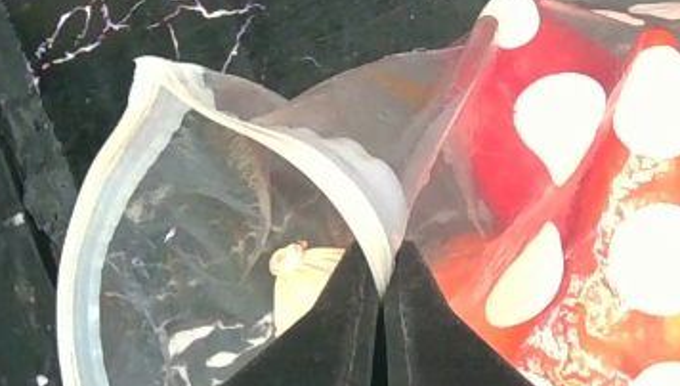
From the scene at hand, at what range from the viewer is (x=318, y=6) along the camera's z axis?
367 mm

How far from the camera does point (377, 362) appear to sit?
100 millimetres

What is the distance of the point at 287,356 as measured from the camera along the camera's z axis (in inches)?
3.69

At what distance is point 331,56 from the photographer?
36.7cm

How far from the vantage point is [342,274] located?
0.126 m

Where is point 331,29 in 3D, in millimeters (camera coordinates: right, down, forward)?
(-3, -73, 367)

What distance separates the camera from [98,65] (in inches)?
15.51

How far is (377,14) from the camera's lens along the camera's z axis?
1.185 feet

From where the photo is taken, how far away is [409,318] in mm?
106

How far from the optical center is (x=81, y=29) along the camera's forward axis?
0.396 metres
